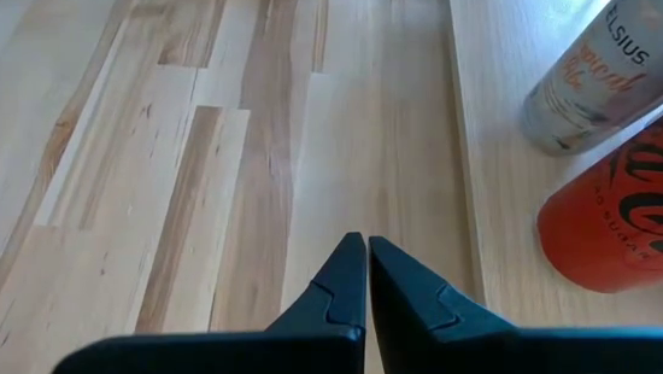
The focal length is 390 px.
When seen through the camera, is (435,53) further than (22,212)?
Yes

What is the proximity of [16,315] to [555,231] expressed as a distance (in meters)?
0.325

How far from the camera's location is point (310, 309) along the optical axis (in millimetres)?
64

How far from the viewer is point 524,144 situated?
0.887 ft

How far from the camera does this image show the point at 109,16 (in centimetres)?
36.1

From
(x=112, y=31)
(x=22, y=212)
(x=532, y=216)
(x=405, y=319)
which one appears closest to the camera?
(x=405, y=319)

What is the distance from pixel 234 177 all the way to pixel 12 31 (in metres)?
0.251

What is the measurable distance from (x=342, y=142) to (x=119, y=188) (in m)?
0.170

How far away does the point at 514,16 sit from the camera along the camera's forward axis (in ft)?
1.080

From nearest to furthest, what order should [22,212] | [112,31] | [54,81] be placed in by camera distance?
1. [22,212]
2. [54,81]
3. [112,31]

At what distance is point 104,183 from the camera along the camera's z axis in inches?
11.26

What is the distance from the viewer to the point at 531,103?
268 millimetres

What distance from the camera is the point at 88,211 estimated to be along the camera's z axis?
276 mm

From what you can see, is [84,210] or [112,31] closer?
[84,210]

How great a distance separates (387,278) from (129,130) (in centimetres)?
29.2

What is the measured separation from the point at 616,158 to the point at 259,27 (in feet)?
1.009

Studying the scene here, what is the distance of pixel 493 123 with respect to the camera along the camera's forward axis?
277 millimetres

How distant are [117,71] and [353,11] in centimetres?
22.4

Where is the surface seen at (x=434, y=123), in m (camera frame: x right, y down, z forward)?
(0.087, -0.053, 0.329)

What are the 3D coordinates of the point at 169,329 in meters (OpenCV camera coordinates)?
(-0.101, 0.089, 0.245)

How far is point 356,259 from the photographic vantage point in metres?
0.085

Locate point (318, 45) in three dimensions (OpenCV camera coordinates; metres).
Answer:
(-0.012, -0.132, 0.362)

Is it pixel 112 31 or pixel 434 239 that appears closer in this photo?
pixel 434 239
